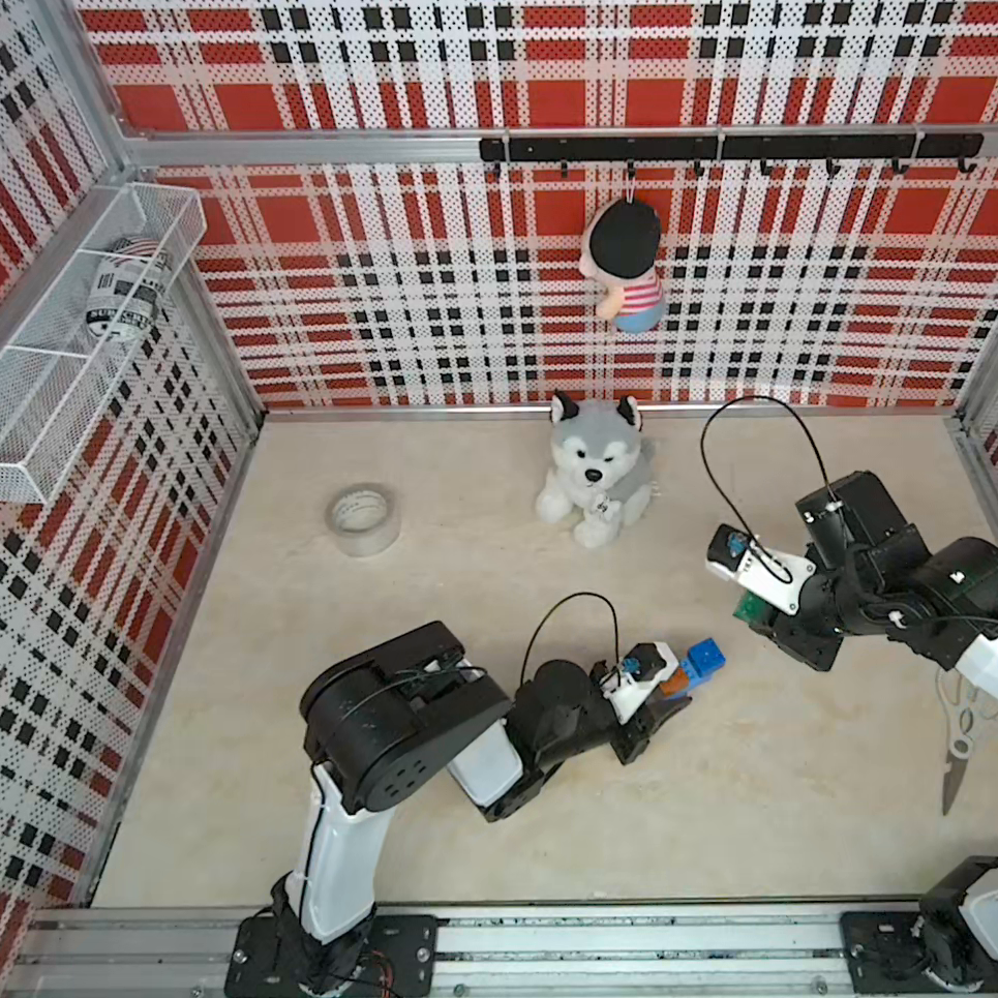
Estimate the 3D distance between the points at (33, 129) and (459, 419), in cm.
67.7
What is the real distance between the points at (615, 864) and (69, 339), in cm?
79.2
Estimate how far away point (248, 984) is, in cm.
73.5
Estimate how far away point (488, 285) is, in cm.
111.0
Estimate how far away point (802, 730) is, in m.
0.904
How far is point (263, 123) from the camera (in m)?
0.907
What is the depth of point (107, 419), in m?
0.916
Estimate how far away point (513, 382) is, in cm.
126.8
